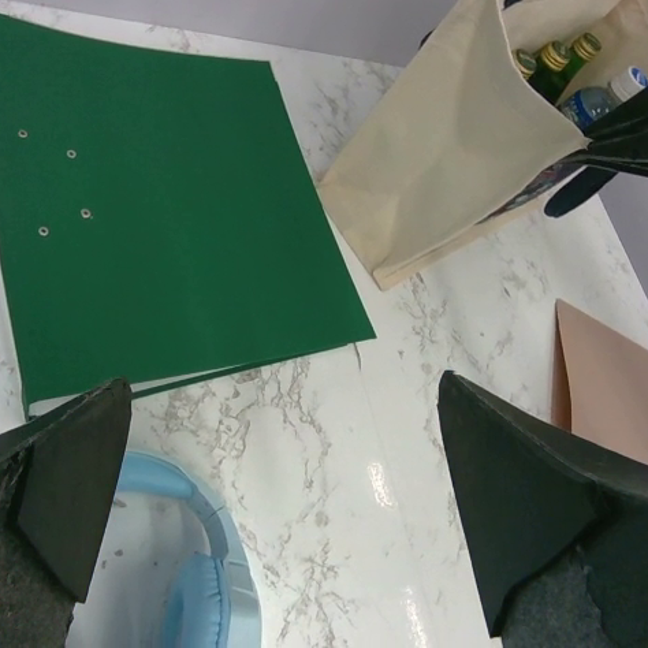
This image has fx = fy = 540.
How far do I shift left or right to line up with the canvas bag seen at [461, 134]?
14.0 cm right.
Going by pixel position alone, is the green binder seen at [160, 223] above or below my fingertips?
Above.
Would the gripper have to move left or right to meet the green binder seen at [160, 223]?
Left.
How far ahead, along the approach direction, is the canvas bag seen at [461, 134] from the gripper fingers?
30.2 cm.
